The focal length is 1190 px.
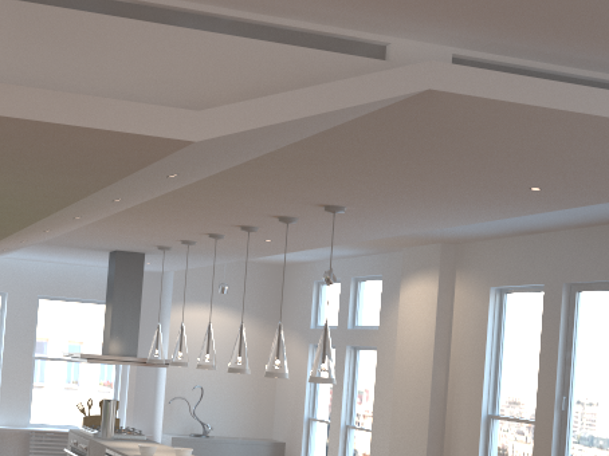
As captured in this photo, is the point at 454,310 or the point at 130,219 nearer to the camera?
the point at 130,219

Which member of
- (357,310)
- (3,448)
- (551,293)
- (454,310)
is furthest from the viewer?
(3,448)

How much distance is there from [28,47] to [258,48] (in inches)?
27.6

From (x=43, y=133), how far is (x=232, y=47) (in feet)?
2.08

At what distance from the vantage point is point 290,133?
418 centimetres

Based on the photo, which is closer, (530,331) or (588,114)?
(588,114)

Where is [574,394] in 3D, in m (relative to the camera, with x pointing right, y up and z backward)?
(1.87, -1.16, -8.31)

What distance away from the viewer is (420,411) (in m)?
9.93

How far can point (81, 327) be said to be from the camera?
43.8 ft

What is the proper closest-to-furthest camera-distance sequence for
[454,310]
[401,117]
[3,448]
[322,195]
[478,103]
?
[478,103] < [401,117] < [322,195] < [454,310] < [3,448]

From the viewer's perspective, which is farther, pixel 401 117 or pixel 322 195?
pixel 322 195

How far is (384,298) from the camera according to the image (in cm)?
1111

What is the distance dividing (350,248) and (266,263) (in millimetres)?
2559

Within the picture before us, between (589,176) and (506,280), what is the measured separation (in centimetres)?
407

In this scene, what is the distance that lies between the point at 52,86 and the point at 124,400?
33.6 feet

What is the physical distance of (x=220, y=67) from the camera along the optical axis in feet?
12.0

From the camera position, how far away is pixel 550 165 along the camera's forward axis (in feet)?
16.3

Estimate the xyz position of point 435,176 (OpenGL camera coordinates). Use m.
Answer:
(0.58, 0.23, -5.42)

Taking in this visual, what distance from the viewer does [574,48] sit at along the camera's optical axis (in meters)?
3.89

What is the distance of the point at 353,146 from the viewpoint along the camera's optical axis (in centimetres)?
483

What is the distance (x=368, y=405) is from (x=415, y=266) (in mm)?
1802

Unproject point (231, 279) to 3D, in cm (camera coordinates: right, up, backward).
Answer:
(-82, -58, -1335)

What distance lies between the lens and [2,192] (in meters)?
4.95
